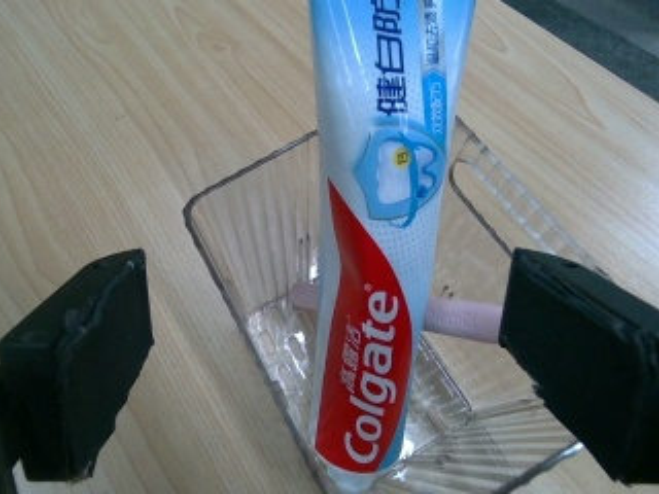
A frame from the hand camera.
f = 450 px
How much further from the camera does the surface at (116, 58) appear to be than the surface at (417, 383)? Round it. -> 9 cm.
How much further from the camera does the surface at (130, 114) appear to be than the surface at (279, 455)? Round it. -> 9 cm.
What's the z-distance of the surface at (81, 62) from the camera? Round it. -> 31 cm.
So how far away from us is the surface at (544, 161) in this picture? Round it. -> 29 cm.
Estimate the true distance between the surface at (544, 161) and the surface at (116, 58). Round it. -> 30 cm.
